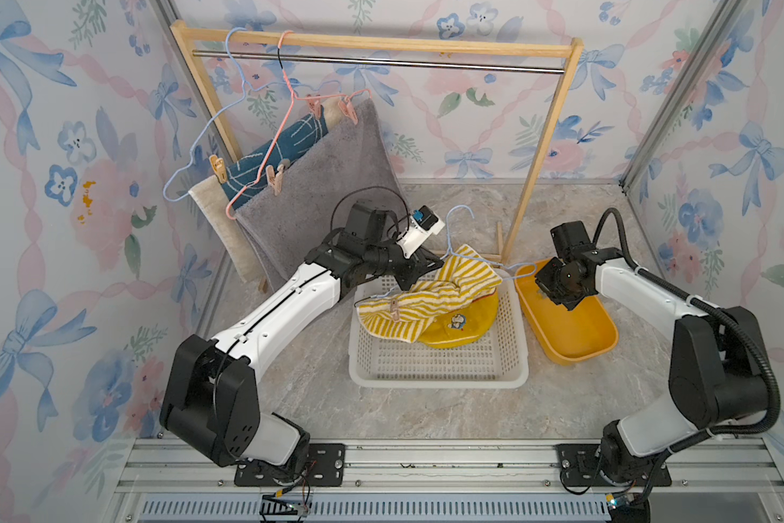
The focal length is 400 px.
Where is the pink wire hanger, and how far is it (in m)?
(259, 180), 0.655 m
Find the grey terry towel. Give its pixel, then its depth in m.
(351, 164), 0.850 m
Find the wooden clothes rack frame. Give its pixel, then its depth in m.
(183, 33), 0.603 m
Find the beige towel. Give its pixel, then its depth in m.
(212, 197), 0.713 m
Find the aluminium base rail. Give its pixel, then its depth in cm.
(435, 481), 74.8 cm
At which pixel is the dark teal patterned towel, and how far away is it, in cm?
(245, 174), 73.1 cm
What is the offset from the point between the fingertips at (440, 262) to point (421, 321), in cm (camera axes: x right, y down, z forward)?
-3.8, 13.4, 7.1
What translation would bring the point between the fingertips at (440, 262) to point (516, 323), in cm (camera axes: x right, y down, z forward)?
16.2, 13.3, 4.9
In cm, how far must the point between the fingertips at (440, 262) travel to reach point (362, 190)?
23.4
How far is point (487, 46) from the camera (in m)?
0.577
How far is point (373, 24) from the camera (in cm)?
90.8
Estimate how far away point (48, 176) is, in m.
0.575
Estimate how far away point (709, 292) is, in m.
0.932
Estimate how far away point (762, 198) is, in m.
0.790
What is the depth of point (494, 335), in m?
0.914
